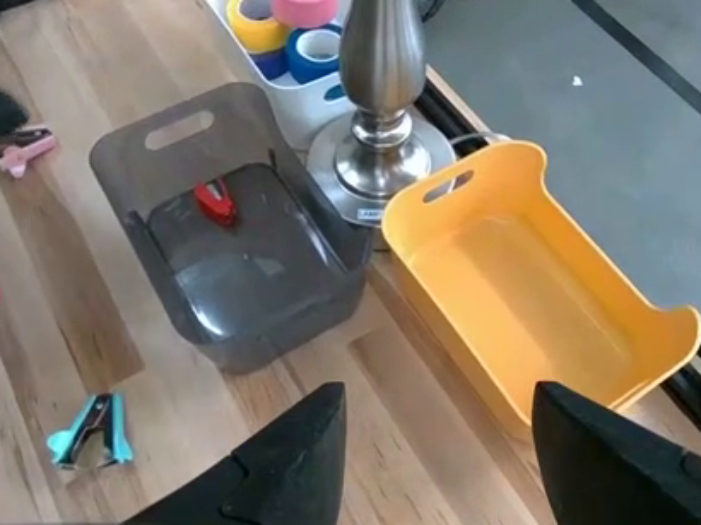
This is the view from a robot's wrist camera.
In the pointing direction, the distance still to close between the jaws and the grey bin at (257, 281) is 33.0 cm.
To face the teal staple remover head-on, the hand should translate 21.7 cm left and 14.8 cm down.
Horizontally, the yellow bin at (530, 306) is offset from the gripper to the right.
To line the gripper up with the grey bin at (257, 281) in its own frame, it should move 12.3 cm left and 8.1 cm down.
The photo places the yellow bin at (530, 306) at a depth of 44.0 cm.
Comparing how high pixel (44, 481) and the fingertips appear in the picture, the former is lower.
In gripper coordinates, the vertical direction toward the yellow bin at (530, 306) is down.
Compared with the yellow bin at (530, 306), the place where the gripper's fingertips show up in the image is lower.
